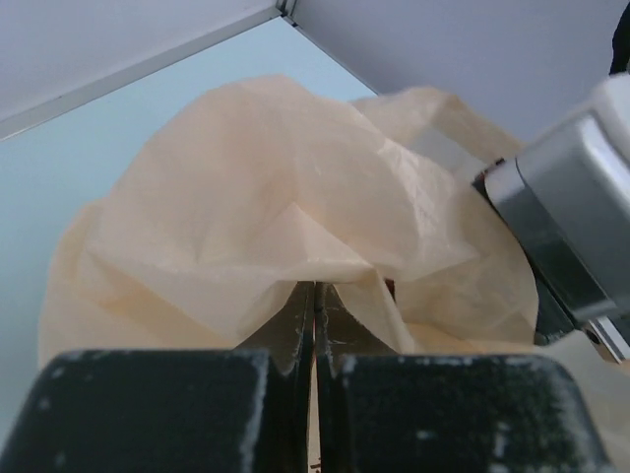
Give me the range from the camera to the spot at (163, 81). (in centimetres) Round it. Close to 51 cm.
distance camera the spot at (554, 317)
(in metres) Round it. Looks like 0.14 m.
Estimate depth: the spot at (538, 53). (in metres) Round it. About 0.58 m from the camera.
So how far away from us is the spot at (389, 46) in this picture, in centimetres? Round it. Depth: 69 cm.
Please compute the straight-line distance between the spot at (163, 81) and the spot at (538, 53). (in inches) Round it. Around 22 in.
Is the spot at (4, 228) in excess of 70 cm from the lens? No
